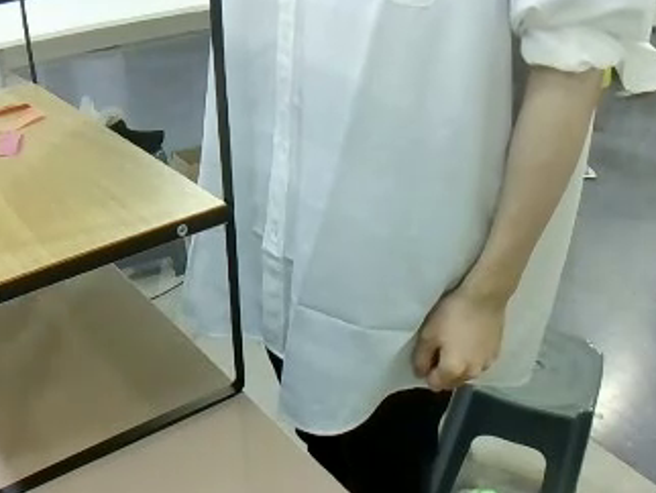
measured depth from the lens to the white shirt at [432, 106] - 59.9 centimeters
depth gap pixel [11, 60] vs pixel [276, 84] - 120.2 centimeters
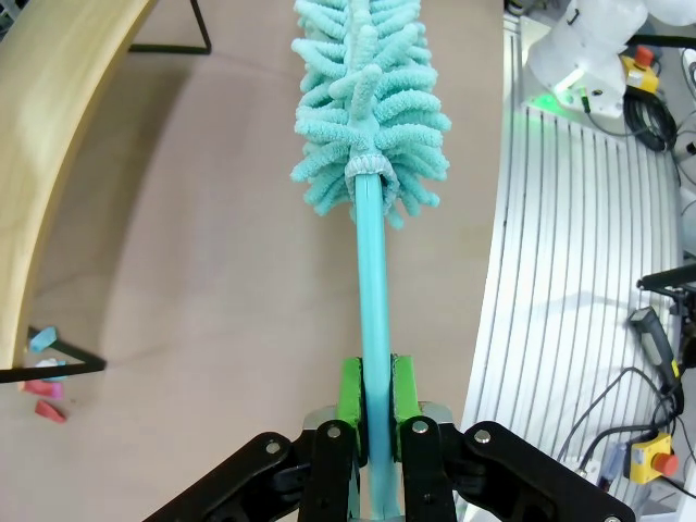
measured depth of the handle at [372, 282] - 13.2 centimeters
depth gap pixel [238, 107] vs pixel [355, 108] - 30.1 centimeters
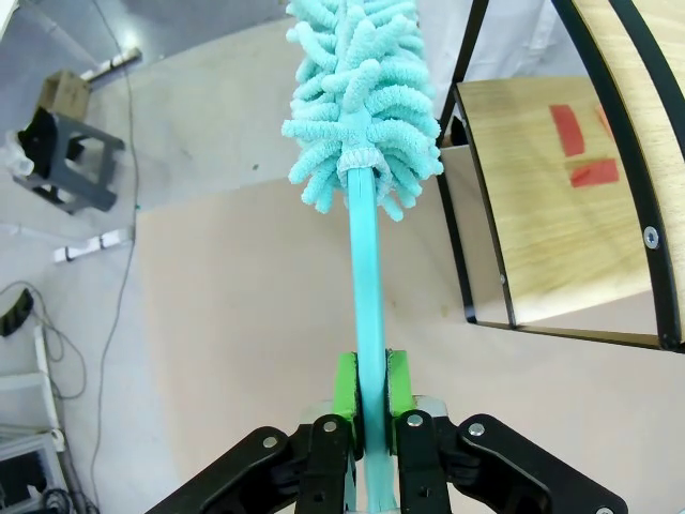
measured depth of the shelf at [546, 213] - 27.3 centimeters
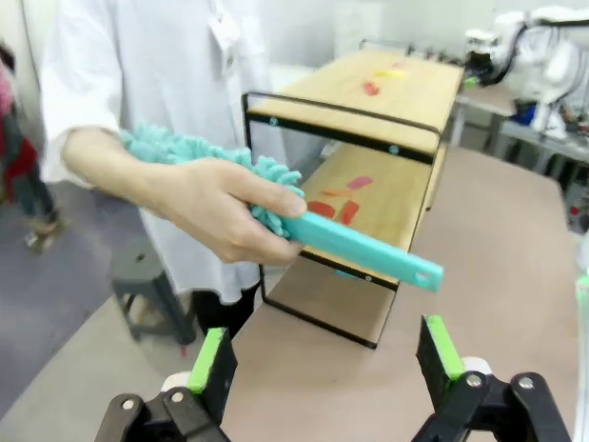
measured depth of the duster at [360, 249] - 25.6 centimeters
